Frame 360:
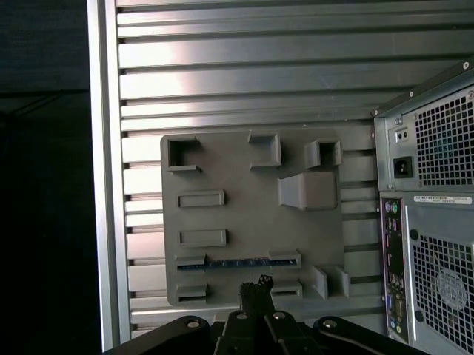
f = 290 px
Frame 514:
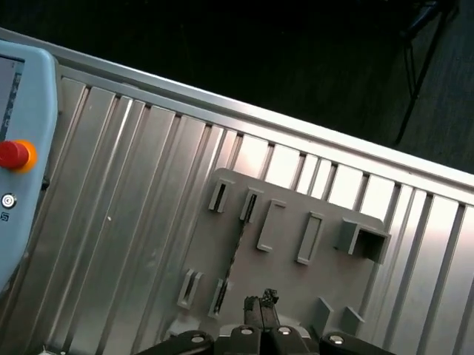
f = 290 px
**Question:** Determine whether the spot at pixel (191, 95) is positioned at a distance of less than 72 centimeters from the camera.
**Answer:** yes

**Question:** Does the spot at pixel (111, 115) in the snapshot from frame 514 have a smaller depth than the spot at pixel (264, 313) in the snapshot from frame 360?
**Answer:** no

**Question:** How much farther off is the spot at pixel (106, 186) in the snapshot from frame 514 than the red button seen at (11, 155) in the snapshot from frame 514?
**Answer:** 5.6 centimeters

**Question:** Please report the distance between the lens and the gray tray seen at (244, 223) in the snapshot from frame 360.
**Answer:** 35.7 centimeters

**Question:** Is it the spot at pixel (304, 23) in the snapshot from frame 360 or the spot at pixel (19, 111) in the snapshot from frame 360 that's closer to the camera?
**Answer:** the spot at pixel (304, 23) in the snapshot from frame 360

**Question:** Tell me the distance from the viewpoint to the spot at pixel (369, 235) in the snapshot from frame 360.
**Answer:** 36.7 centimeters

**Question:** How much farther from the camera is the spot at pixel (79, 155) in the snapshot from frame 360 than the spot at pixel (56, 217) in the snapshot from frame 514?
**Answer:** 82.1 centimeters

